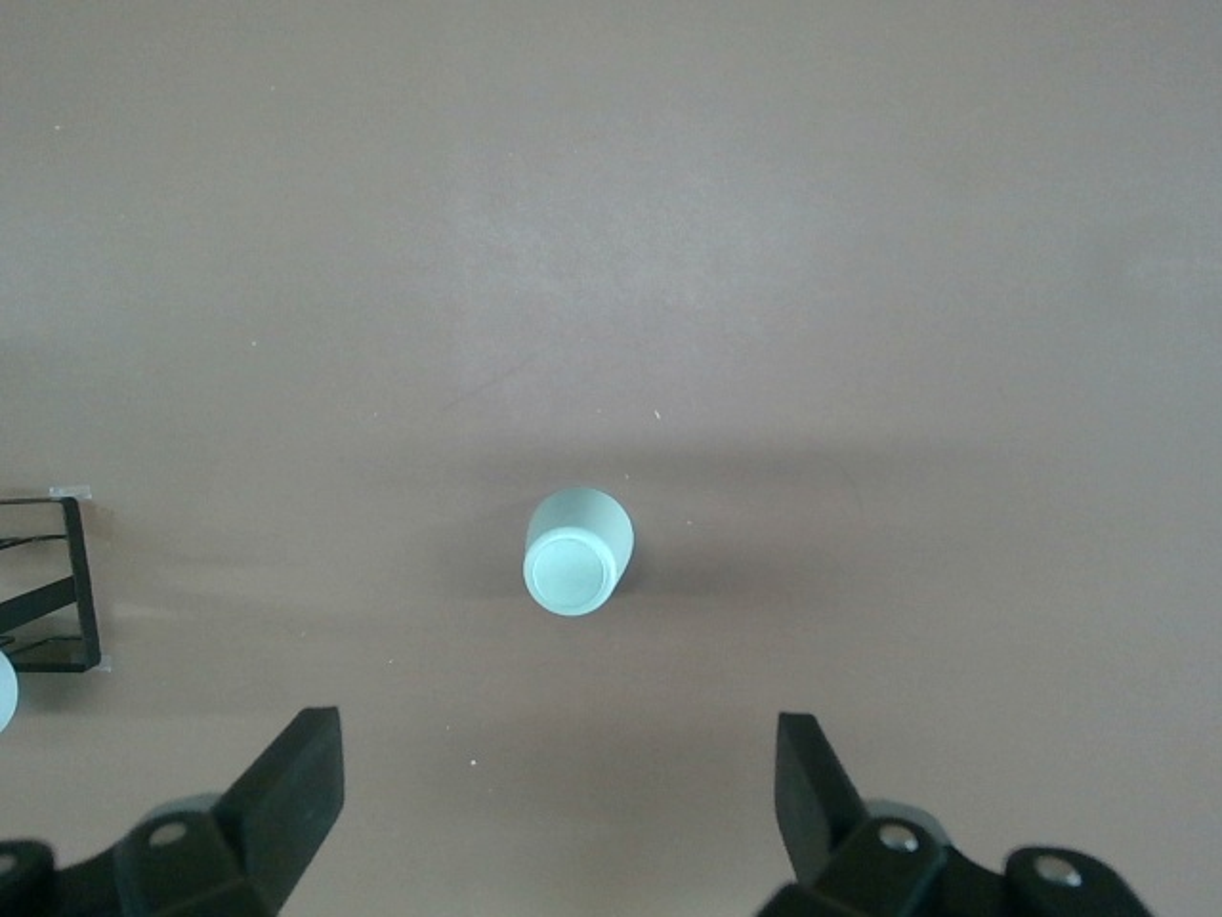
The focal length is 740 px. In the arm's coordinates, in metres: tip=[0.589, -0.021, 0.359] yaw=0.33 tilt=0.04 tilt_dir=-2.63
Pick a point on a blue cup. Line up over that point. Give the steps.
Blue cup: pixel (579, 533)
Where the gripper would land: (617, 482)
Offset right in the image ≈ -0.021 m
Offset up in the image ≈ -0.018 m
Image right, in the arm's axes = (cos(yaw), sin(yaw)) = (cos(0.33), sin(0.33)) = (0.946, 0.324)
Image up, in the arm's axes = (-sin(yaw), cos(yaw)) = (-0.324, 0.946)
Move = offset right × image right + offset up × image up = -0.021 × (0.946, 0.324) + (-0.018) × (-0.324, 0.946) = (-0.014, -0.024) m
New position = tip + move = (0.589, -0.021) + (-0.014, -0.024) = (0.575, -0.045) m
Length of the move = √((-0.014)² + (-0.024)²) = 0.028 m
Already lined up (within 0.02 m)? 0.028 ≥ 0.02, so no
